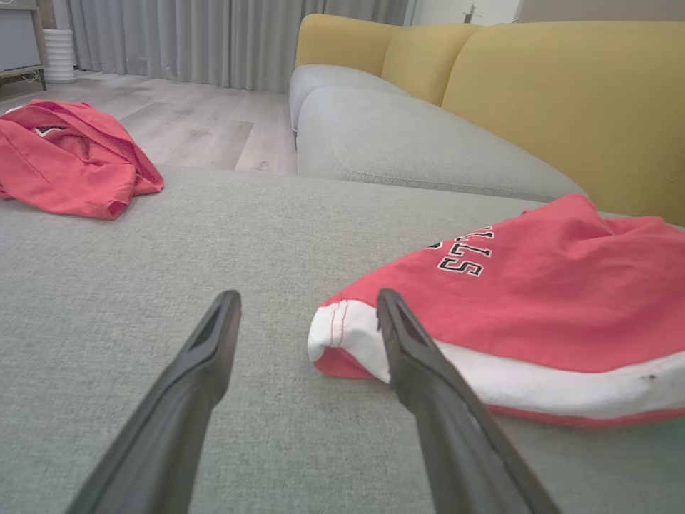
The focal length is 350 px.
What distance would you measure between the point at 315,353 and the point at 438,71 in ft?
5.836

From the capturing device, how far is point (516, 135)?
1.072 metres

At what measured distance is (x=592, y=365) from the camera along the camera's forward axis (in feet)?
0.629

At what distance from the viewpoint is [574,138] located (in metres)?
0.864

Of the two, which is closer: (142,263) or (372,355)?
(372,355)

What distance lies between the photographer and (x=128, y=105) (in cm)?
215.4

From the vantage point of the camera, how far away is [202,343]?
8.1 cm

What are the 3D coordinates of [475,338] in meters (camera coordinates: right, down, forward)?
(0.073, 0.045, 0.198)

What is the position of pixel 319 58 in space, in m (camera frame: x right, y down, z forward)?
(-0.171, -1.445, 2.569)

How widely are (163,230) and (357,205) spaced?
7.41 inches

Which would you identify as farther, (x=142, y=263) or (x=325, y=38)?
(x=325, y=38)

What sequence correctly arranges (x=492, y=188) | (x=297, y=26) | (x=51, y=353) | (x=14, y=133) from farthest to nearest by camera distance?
(x=297, y=26), (x=492, y=188), (x=14, y=133), (x=51, y=353)

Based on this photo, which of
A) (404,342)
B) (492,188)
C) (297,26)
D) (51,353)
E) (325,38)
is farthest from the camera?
(297,26)

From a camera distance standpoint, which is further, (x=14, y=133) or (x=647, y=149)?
(x=647, y=149)

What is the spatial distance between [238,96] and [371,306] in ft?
10.413

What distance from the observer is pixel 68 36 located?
236.8 centimetres

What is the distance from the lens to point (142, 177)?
33.0 centimetres

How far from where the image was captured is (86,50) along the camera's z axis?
9.741ft

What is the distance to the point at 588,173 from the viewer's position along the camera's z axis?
32.12 inches

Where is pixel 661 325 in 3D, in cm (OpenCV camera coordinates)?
(17.8, 3.8, 20.4)

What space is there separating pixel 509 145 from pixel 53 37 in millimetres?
3077

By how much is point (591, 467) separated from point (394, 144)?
63.6cm

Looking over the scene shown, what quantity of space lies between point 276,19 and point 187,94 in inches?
44.23
